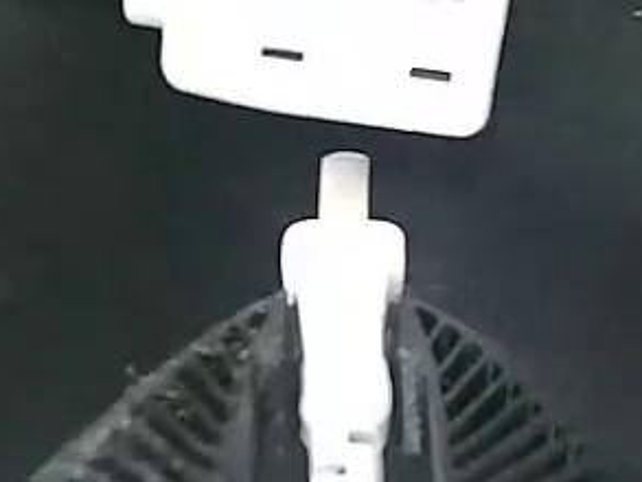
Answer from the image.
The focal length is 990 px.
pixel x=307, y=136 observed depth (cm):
16.2
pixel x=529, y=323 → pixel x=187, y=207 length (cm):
6.1
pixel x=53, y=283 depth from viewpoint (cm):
17.5
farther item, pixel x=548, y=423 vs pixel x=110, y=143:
pixel x=110, y=143
